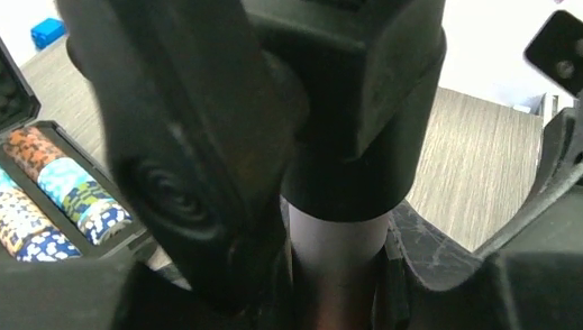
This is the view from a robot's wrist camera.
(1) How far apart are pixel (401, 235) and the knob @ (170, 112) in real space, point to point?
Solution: 2.4 in
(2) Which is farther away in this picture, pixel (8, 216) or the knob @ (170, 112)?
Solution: pixel (8, 216)
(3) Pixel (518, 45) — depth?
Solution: 25.1 in
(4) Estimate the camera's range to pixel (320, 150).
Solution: 2.6 in
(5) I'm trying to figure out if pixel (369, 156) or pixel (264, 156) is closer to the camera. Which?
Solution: pixel (264, 156)
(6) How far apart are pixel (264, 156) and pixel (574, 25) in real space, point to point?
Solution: 7.9 in
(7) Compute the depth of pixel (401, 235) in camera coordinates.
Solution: 3.7 in
